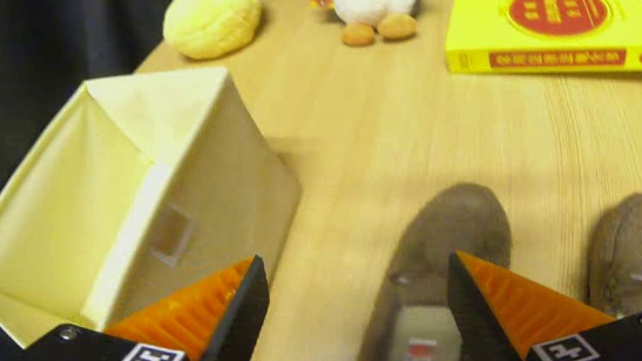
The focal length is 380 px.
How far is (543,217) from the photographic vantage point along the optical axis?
29.7 centimetres

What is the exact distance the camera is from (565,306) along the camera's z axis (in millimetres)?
96

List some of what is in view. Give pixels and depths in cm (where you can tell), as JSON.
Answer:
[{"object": "round yellow bun-shaped plush", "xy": [213, 16], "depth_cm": 50.6}, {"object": "fuzzy brown shoe", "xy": [427, 291]}, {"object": "thick yellow book", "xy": [554, 24], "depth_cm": 34.4}, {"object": "round wood-grain tabletop", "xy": [531, 138], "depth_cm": 34.3}]

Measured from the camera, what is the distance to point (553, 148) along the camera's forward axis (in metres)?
0.328

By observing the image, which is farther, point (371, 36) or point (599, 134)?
point (371, 36)

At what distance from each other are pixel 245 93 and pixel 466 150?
0.311 m

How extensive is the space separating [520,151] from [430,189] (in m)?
0.100

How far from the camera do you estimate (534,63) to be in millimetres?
361

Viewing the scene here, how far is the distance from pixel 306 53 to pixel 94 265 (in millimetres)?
429

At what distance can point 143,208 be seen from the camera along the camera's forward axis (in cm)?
41.9

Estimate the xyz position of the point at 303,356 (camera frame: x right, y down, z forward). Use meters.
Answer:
(-0.018, 0.171, 0.291)

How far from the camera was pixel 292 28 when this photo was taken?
0.577 m

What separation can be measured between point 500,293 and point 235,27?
1.814 feet

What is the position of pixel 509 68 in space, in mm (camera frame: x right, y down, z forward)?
(215, -139, 381)

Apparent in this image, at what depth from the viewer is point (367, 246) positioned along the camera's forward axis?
0.335 meters

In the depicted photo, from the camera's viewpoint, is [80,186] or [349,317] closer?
[349,317]

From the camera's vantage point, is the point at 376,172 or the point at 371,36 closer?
the point at 376,172

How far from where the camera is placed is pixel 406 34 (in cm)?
46.9
